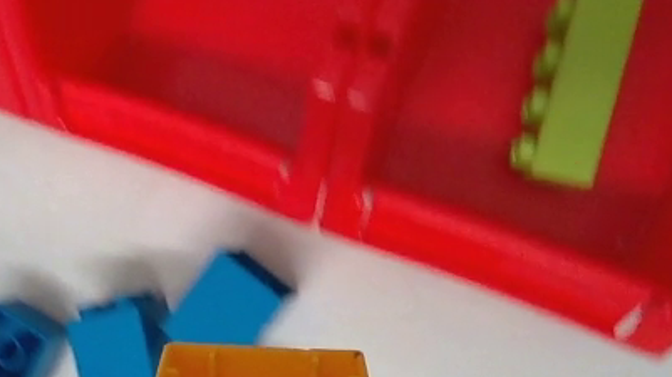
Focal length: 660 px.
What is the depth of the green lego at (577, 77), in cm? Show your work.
Real span ≈ 3.0 cm
Opposite edges: (533, 65), (617, 89)
Apparent span = √((617 − 533)² + (89 − 65)²) = 87 px
Depth = focal length × real span ÷ apparent span = 660 × 3.0 ÷ 87 = 22.8 cm
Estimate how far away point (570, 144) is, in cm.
21.2
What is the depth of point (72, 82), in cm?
24.4
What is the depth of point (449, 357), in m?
0.255
